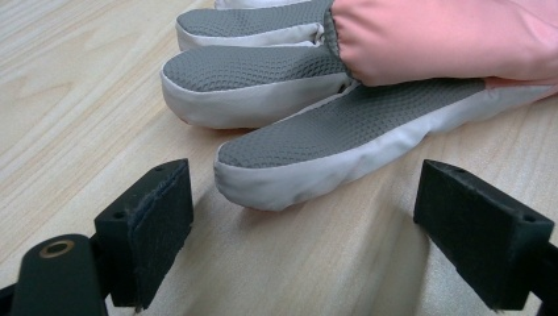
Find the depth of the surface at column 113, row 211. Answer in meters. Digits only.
0.061
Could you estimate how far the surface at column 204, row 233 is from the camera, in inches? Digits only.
4.0
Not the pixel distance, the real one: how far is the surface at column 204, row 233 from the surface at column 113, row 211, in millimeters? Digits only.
44
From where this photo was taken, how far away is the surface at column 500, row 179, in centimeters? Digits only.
11.2
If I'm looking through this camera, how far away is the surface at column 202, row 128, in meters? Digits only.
0.122
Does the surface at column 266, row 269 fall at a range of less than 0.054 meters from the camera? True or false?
false
